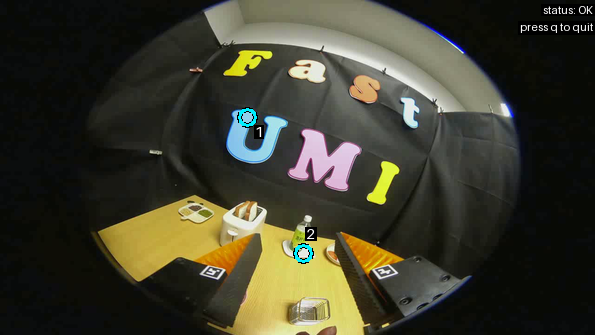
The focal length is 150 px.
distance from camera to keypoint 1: 0.801 metres
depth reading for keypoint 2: 0.564 metres
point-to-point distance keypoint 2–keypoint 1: 0.853 metres
